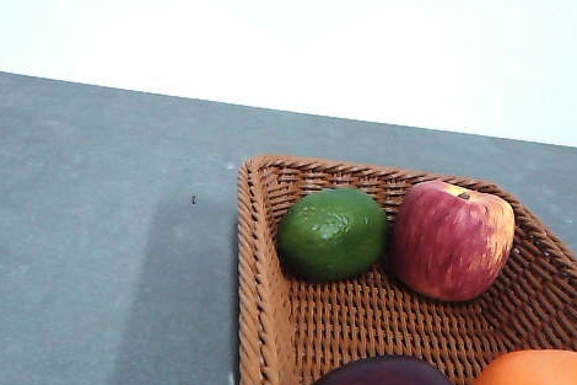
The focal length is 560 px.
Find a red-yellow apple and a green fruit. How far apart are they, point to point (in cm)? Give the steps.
Red-yellow apple: pixel (453, 233), depth ≈ 32.8 cm
Green fruit: pixel (333, 230), depth ≈ 33.6 cm
Gap in the image plane ≈ 6.9 cm
Depth gap = 33.6 - 32.8 = 0.8 cm
Distance = √(gap in the image plane² + depth gap²) = √(6.9² + 0.8²) = 6.9 cm
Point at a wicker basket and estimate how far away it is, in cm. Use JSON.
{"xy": [300, 327], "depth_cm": 32.5}
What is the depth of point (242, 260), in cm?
28.1
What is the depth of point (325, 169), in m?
0.403
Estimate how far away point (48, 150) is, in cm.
51.9
